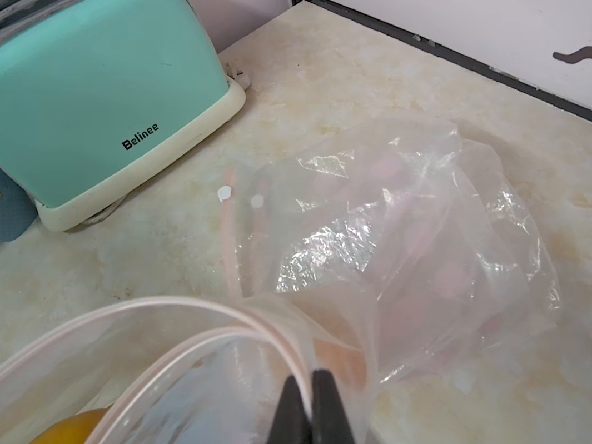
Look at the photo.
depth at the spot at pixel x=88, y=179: 16.8 inches
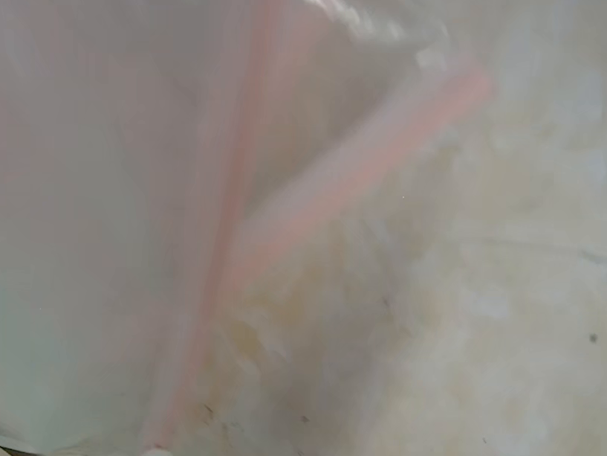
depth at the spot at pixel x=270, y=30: 6.6 inches
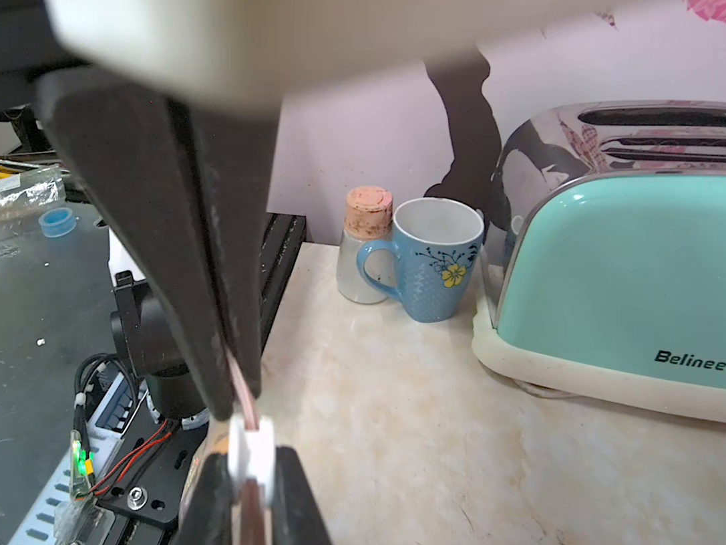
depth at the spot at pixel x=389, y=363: 18.3 inches
